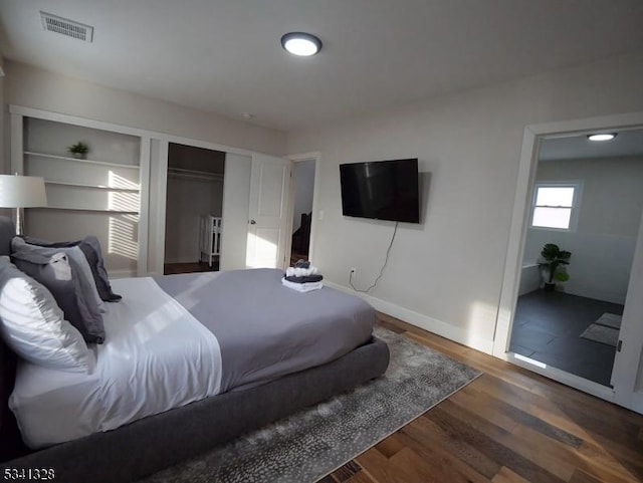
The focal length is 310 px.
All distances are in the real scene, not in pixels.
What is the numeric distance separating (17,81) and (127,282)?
272 centimetres

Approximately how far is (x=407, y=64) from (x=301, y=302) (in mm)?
2158

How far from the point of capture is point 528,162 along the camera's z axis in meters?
2.66

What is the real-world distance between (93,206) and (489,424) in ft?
15.5

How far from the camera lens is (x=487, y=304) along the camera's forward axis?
2.95 meters

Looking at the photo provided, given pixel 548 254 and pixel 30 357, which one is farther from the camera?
pixel 548 254

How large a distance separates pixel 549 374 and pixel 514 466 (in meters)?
1.31

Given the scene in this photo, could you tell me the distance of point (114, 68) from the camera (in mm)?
3154

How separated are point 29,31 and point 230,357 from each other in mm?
3179

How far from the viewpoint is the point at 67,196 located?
383 cm

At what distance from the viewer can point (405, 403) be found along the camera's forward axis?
2.06 m

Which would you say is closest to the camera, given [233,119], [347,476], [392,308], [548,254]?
[347,476]

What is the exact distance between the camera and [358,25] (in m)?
2.14

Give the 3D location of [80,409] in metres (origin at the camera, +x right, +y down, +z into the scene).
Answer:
(-0.91, 0.64, 1.18)

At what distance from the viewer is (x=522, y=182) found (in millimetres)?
2688

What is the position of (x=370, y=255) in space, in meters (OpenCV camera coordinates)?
(0.63, 0.18, 4.01)

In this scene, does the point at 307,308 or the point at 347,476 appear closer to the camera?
the point at 347,476

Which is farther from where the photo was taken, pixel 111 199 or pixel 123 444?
pixel 111 199

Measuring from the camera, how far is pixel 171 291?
2293mm

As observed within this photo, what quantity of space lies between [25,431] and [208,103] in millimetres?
3897

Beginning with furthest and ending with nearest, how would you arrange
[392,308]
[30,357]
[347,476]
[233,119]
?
1. [233,119]
2. [392,308]
3. [347,476]
4. [30,357]

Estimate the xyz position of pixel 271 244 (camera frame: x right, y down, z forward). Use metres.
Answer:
(-0.84, 0.05, 5.27)

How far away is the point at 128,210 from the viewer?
13.5 ft
